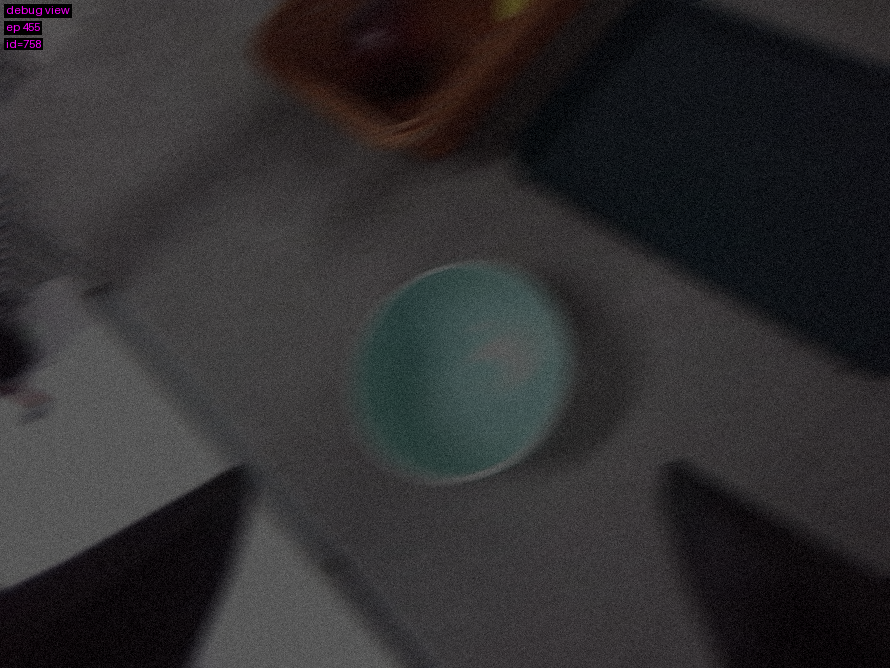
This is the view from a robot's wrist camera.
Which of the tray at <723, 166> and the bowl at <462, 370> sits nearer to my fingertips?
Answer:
bowl
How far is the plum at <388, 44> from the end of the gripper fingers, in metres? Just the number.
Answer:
0.390
